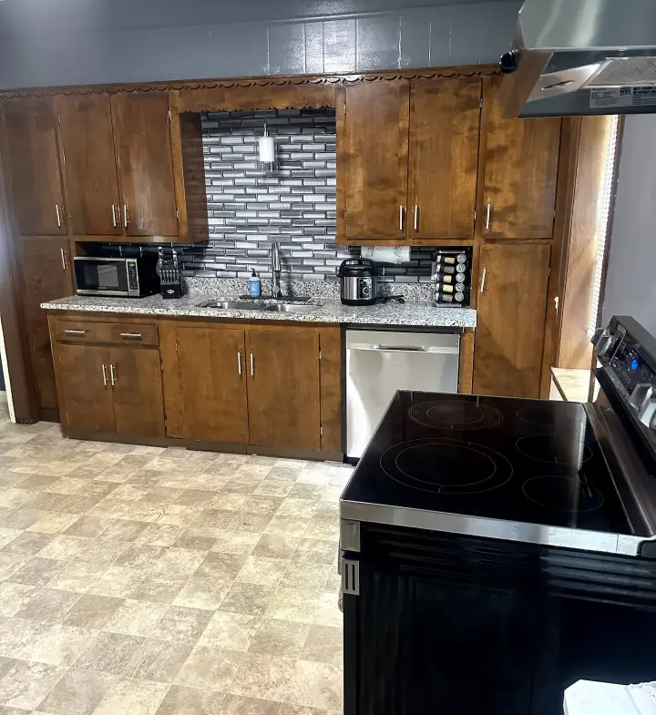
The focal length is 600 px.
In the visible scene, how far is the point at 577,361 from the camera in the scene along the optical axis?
3.29m

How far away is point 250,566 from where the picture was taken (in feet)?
8.81

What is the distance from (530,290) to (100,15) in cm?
321

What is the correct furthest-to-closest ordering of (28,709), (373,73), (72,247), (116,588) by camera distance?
1. (72,247)
2. (373,73)
3. (116,588)
4. (28,709)

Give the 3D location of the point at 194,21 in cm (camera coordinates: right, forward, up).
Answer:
(-82, 373, 207)

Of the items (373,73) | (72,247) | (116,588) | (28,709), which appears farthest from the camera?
(72,247)

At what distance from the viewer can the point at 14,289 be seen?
4.21 meters

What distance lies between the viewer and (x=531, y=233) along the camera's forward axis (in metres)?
3.39

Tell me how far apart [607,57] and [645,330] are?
36.5 inches

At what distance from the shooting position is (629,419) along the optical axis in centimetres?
162

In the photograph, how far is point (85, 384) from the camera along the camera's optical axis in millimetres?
4016

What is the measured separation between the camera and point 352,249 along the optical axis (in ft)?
12.9

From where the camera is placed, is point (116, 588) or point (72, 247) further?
point (72, 247)

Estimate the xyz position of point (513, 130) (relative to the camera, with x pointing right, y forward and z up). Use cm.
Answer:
(100, 327, 123)

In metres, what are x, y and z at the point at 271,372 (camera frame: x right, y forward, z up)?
(-0.34, 3.65, -0.09)

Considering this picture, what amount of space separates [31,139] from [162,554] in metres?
2.86

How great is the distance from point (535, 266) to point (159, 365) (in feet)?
7.71

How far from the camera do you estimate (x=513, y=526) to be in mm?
1271

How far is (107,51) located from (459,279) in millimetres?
2716

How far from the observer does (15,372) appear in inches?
171

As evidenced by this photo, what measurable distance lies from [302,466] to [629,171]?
2340mm

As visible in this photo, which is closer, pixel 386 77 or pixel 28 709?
pixel 28 709

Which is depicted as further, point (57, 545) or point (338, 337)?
point (338, 337)
